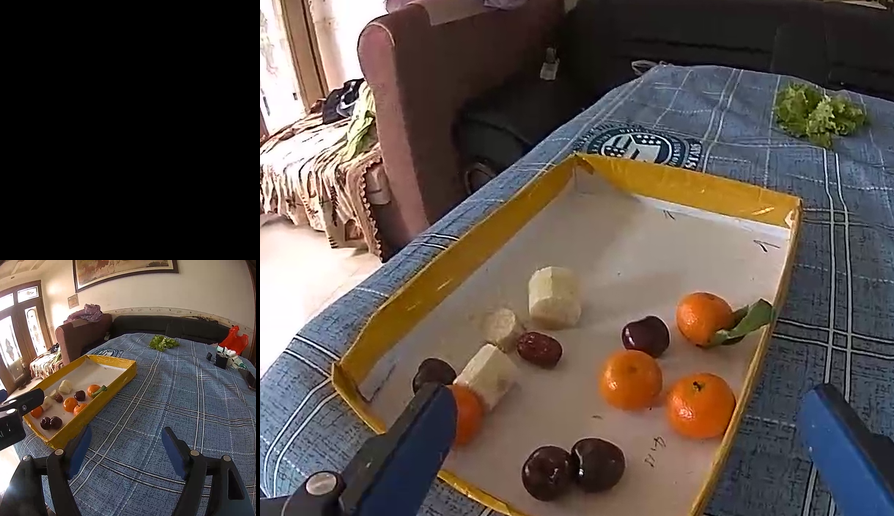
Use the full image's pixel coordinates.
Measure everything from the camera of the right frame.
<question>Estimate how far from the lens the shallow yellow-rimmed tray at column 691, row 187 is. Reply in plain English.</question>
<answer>The shallow yellow-rimmed tray at column 691, row 187 appears at a camera distance of 40.3 cm.</answer>
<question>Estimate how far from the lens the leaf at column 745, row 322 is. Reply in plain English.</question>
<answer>The leaf at column 745, row 322 appears at a camera distance of 25.0 cm.</answer>
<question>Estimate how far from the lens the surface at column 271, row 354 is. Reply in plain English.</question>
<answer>The surface at column 271, row 354 appears at a camera distance of 137.3 cm.</answer>
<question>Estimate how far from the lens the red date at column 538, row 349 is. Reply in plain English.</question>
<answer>The red date at column 538, row 349 appears at a camera distance of 28.4 cm.</answer>
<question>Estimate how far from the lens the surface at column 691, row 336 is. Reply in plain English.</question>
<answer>The surface at column 691, row 336 appears at a camera distance of 27.5 cm.</answer>
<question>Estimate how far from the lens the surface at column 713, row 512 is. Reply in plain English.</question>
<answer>The surface at column 713, row 512 appears at a camera distance of 19.8 cm.</answer>
